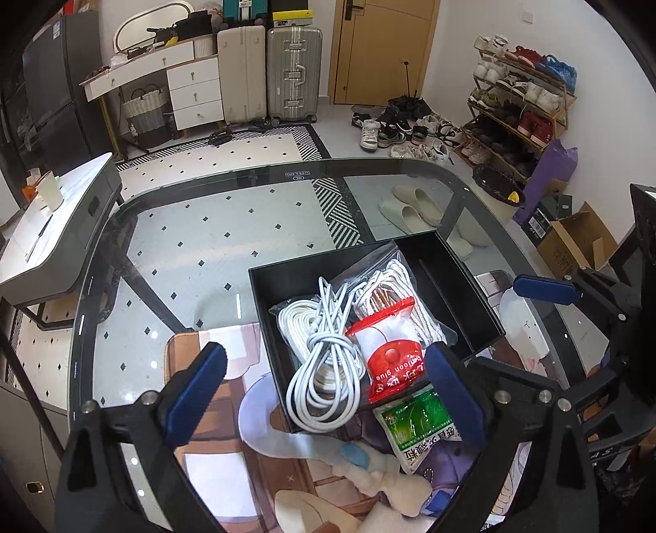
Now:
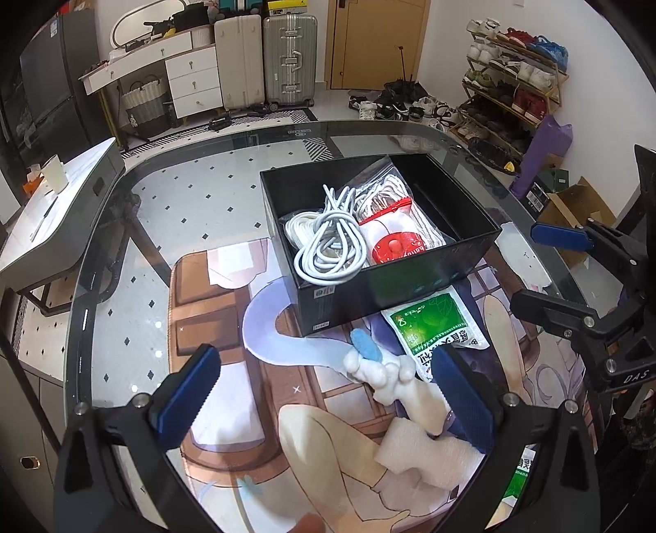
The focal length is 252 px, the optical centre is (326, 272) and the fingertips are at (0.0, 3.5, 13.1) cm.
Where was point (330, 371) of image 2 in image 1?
[321, 463]
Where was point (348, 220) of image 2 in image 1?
[343, 346]
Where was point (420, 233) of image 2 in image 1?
[419, 338]
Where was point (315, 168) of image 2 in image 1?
[311, 259]
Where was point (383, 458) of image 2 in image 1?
out of view
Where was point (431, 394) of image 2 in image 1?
[412, 486]
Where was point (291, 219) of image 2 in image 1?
[285, 308]
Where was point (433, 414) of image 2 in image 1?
[412, 501]
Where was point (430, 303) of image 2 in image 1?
[421, 399]
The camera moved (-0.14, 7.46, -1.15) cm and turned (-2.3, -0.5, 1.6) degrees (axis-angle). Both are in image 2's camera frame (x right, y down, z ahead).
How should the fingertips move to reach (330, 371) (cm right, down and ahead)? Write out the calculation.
Same point in image 1: (321, 463)
Lens distortion: too large to triangulate
Estimated depth ~ 17.9 cm
Right of the camera ~ 0.2 cm
Down from the camera ~ 7.4 cm
Offset = (right, down, depth) - fingertips = (0.2, 7.4, 17.9) - (0.0, 3.5, 13.1) = (0.2, 3.9, 4.8) cm
Would closing now pinch that exact spot? no
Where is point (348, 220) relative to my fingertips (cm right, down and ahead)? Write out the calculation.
Same point in image 1: (343, 346)
Lens distortion: small
Corrected for the turn = (343, 346) rotated by (2.3, 0.5, -1.6) degrees = (347, 335)
Disparity in y = 335 - 220 = 115 px
Pixels from centre = 335 - 272 = 63 px
Depth = (focal length * move down - pixels from centre * move ahead) / disparity = (252 * 7.46 - 63 * (-1.15)) / 115 = (1879.92 - (-72.45)) / 115 = 1952.37 / 115 = 17.0 cm
Right of the camera = (x - centre x) * depth / focal length = (348 - 326) * 17.0 / 252 = 1.5 cm
Down from the camera = (y - centre y) * depth / focal length = (220 - 272) * 17.0 / 252 = -3.5 cm
Offset = (right, down, depth) - fingertips = (1.5, -3.5, 17.0) - (0.0, 3.5, 13.1) = (1.5, -7.0, 3.9) cm
Would closing now pinch that exact spot? no
